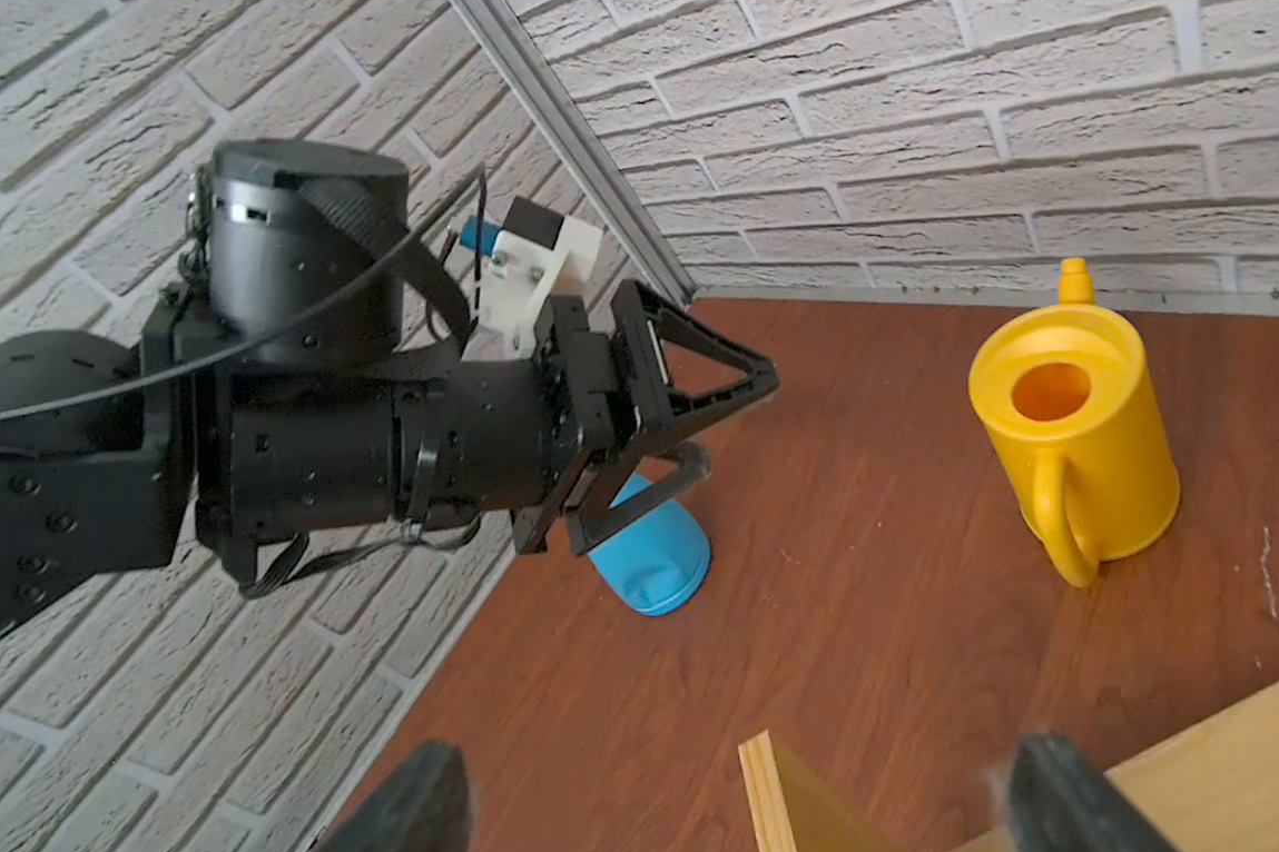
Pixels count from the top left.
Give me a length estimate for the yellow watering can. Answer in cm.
15.0 centimeters.

